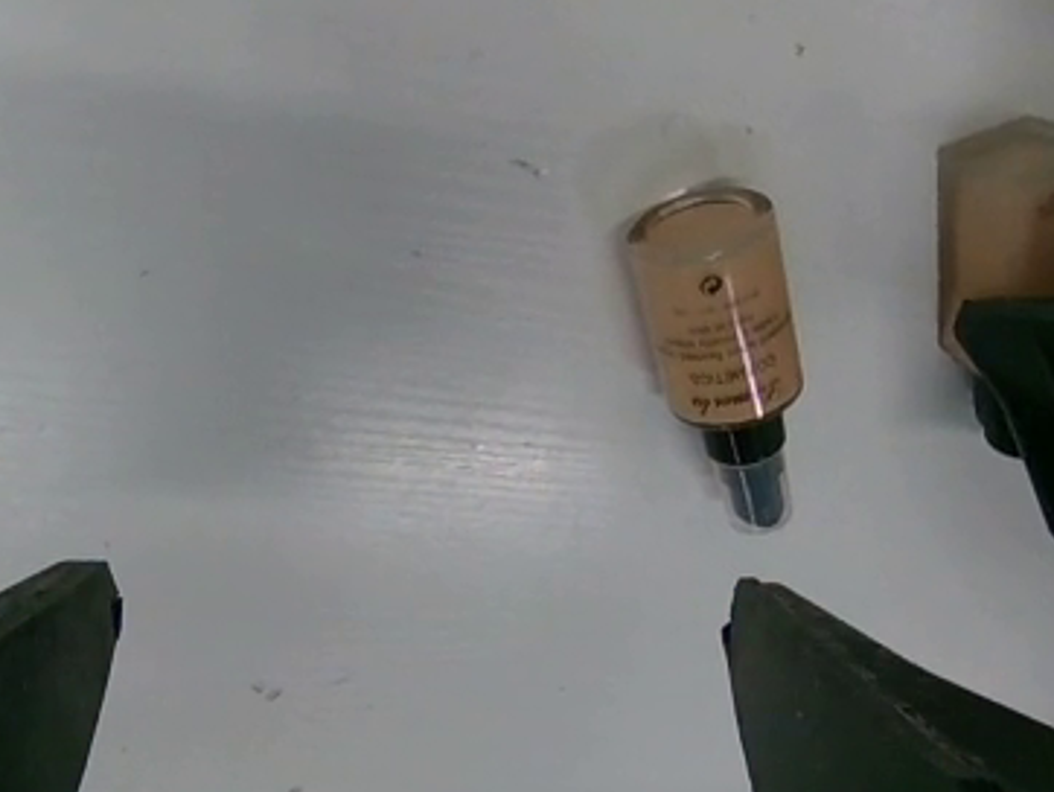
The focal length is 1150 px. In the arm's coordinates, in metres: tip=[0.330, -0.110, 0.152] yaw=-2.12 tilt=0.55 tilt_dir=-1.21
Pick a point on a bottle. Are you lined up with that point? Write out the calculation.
Bottle: pixel (703, 251)
Spot straight below the gripper: (226, 292)
Offset right in the picture ≈ 0.108 m
Offset up in the picture ≈ 0.009 m
Picture right, in the arm's axes = (cos(yaw), sin(yaw)) = (cos(-2.12), sin(-2.12)) = (-0.522, -0.853)
Picture up, in the arm's axes = (-sin(yaw), cos(yaw)) = (0.853, -0.522)
Move = offset right · picture right + offset up · picture up = 0.108 · (-0.522, -0.853) + 0.009 · (0.853, -0.522) = (-0.049, -0.097) m
Target = tip + move = (0.330, -0.110) + (-0.049, -0.097) = (0.281, -0.207) m
Distance to move = √((-0.049)² + (-0.097)²) = 0.109 m
Lined up (within 0.02 m)? 0.109 ≥ 0.02, so no
